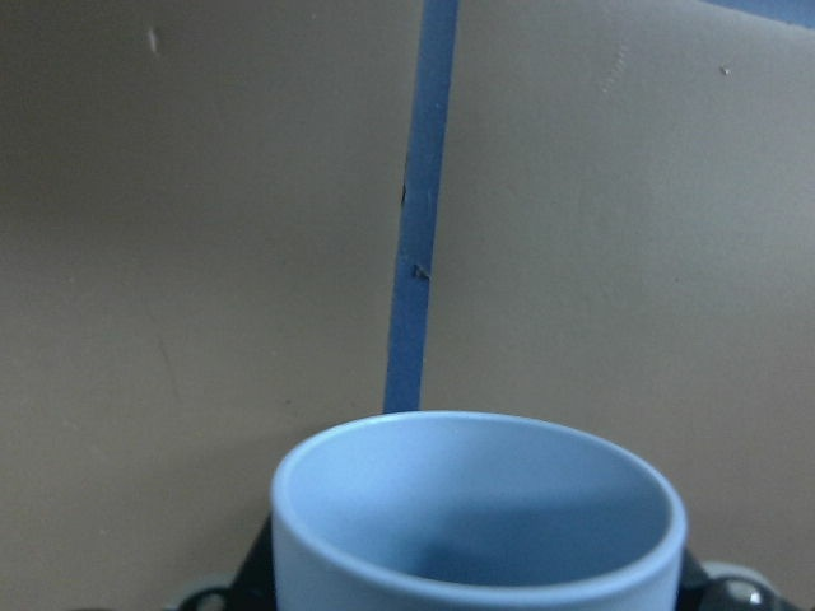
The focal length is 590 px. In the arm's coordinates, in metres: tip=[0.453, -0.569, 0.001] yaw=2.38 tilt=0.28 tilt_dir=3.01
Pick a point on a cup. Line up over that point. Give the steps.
Cup: at (411, 509)
Spot straight below the gripper: (454, 520)
Offset right in the image ≈ -0.016 m
Offset up in the image ≈ 0.010 m
Image right, in the arm's axes = (cos(yaw), sin(yaw)) = (cos(2.38), sin(2.38)) = (-0.724, 0.690)
Image up, in the arm's axes = (-sin(yaw), cos(yaw)) = (-0.690, -0.724)
Move = offset right * image right + offset up * image up = -0.016 * (-0.724, 0.690) + 0.010 * (-0.690, -0.724) = (0.005, -0.018) m
New position = tip + move = (0.453, -0.569) + (0.005, -0.018) = (0.458, -0.587) m
Length of the move = sqrt(0.005^2 + (-0.018)^2) = 0.019 m
Lined up before the move (within 0.02 m)? 0.019 < 0.02, so yes
